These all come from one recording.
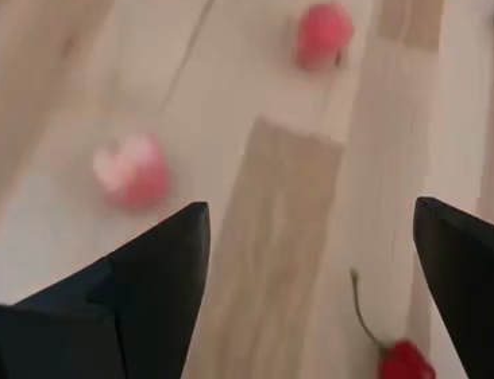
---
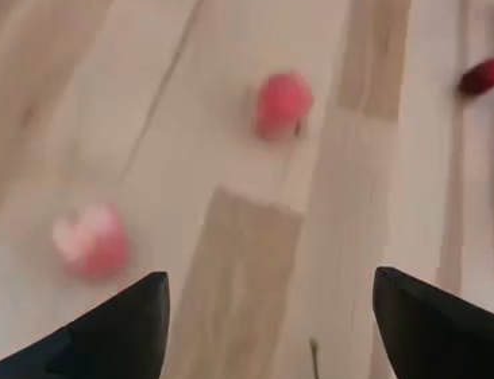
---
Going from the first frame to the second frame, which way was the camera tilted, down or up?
up
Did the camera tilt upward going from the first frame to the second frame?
yes
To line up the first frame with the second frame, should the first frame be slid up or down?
down
